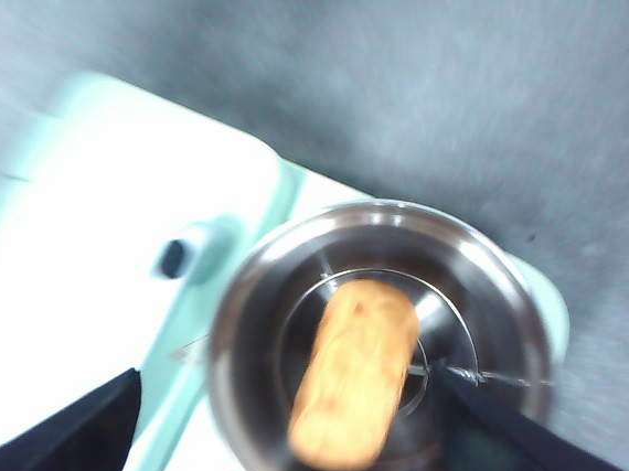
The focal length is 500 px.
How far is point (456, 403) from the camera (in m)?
0.103
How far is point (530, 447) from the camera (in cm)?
8.2
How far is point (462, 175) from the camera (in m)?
0.354
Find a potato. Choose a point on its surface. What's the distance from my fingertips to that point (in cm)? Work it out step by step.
Where the fingertips would meet: pixel (288, 382), depth ≈ 12.3 cm
Potato: pixel (348, 396), depth ≈ 22.4 cm
Forward = object depth - fingertip depth = 22.4 - 12.3 = 10.1 cm
Right of the fingertips ≈ 2.8 cm
Down from the fingertips ≈ 3.1 cm
Distance = sqrt(forward^2 + right^2 + down^2) = sqrt(10.1^2 + 2.8^2 + 3.1^2) = 10.9 cm
